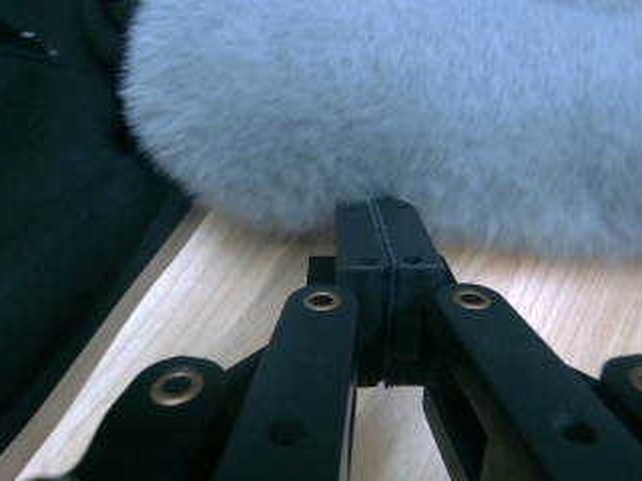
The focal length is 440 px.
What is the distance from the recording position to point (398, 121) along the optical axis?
0.10 m

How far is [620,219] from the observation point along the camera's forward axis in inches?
4.12

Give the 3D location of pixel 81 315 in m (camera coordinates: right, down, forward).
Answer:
(-0.056, 0.018, 0.104)

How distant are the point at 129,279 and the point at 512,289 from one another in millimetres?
99

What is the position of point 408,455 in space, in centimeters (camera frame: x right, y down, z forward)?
(2.0, 5.0, 9.9)

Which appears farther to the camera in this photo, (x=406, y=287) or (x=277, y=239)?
(x=277, y=239)

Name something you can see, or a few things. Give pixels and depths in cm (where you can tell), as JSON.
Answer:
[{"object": "black glove", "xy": [7, 231], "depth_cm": 10.4}, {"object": "mitten", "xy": [476, 111]}]

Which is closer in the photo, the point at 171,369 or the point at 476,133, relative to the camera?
the point at 171,369

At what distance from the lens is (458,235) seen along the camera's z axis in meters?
0.10

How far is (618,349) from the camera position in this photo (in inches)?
4.39

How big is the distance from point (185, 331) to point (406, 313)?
2.18 inches

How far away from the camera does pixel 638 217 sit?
10.5 centimetres

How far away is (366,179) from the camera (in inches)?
4.00

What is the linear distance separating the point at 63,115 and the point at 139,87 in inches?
1.28

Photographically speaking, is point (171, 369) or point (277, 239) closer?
point (171, 369)

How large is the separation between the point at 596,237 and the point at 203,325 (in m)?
0.10

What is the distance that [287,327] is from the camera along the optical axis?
0.220ft

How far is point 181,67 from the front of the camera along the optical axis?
0.10 m
